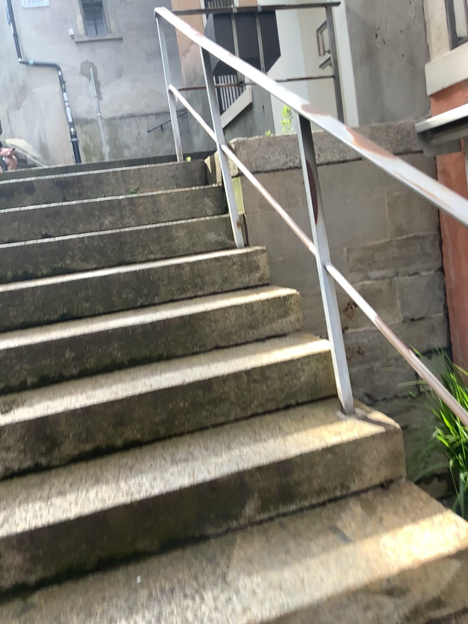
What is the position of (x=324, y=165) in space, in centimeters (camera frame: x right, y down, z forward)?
(47, -72, 266)

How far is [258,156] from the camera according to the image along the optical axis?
2566mm

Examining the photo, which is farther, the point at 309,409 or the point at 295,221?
the point at 295,221

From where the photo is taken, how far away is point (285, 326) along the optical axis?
2.05m

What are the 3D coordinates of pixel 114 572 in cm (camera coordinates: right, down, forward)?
(-29, 65, 126)

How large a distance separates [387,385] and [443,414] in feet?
3.01

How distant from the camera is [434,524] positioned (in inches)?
50.7

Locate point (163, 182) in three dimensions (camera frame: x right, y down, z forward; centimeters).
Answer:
(-41, -73, 308)

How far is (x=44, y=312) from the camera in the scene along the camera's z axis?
6.73ft

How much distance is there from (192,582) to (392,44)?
2.89m

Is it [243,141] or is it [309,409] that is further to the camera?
[243,141]

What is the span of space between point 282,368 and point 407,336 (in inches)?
57.9

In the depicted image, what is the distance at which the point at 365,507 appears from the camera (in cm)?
141

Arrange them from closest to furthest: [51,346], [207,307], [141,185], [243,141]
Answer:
[51,346]
[207,307]
[243,141]
[141,185]

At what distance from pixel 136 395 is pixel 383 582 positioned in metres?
0.84

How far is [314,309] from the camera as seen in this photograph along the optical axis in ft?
8.61

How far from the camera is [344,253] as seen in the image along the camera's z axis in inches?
107

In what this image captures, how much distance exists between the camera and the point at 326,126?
128cm

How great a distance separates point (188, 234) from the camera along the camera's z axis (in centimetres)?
257

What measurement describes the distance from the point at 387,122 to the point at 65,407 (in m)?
2.44

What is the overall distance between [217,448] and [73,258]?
1241 mm

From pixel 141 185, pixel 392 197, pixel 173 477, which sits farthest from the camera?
pixel 141 185

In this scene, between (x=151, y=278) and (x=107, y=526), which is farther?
(x=151, y=278)
